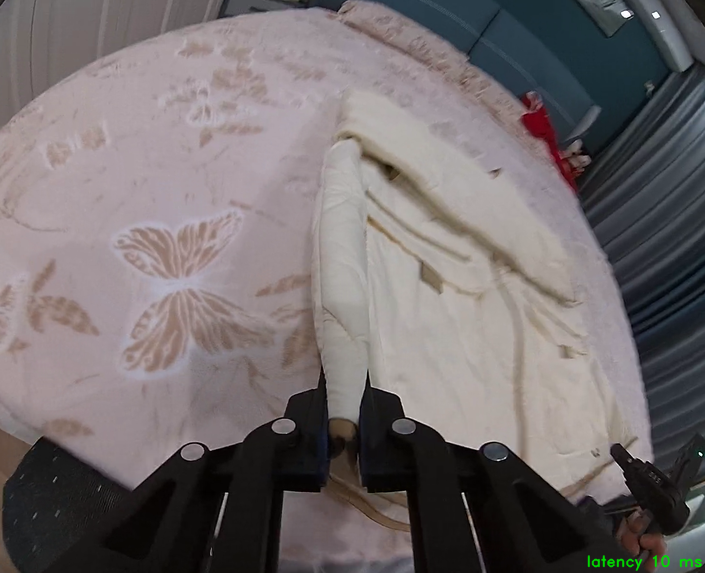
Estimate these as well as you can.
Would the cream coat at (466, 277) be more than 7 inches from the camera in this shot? Yes.
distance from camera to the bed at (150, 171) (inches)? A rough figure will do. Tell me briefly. Depth: 8 inches.
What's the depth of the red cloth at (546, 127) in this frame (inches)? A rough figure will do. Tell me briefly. About 48 inches.
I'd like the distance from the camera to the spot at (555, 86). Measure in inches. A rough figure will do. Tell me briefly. 49 inches or so.
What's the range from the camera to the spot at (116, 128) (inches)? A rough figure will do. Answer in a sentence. That's 8 inches.
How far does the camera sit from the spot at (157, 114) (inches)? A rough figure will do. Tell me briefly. 9 inches from the camera.
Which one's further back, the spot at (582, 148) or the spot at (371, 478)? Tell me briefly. Probably the spot at (582, 148).
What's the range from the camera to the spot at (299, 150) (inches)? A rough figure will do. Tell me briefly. 12 inches.
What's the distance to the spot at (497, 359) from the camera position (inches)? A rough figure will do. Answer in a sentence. The spot at (497, 359) sits about 10 inches away.
